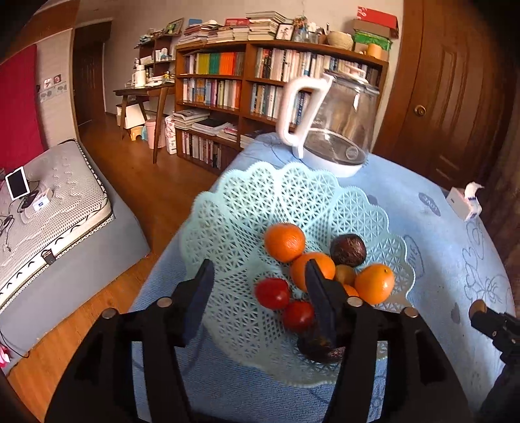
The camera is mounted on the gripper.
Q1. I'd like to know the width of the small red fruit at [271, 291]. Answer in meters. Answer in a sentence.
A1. The estimated width of the small red fruit at [271, 291] is 0.028 m.

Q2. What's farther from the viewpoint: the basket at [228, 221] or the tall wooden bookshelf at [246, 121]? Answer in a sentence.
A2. As for the basket at [228, 221] and the tall wooden bookshelf at [246, 121], the farther away is the tall wooden bookshelf.

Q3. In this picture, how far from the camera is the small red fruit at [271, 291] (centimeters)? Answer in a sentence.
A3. The distance from the camera to the small red fruit at [271, 291] is 14.5 cm.

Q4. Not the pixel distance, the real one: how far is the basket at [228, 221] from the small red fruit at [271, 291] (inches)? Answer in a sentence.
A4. The straight-line distance between the basket at [228, 221] and the small red fruit at [271, 291] is 3.0 in.

